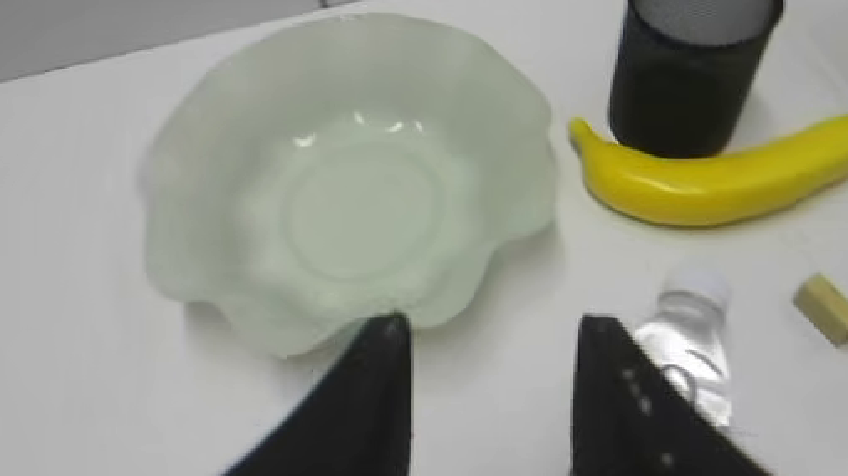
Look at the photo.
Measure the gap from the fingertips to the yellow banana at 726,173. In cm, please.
34.6 centimeters
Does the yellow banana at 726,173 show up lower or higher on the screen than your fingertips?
higher
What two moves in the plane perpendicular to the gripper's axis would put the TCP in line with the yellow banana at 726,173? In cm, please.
right: 12.9 centimeters and down: 9.1 centimeters
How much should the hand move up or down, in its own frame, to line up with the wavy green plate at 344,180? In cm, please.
down: 11.0 centimeters
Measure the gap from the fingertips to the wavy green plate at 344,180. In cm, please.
36.8 centimeters
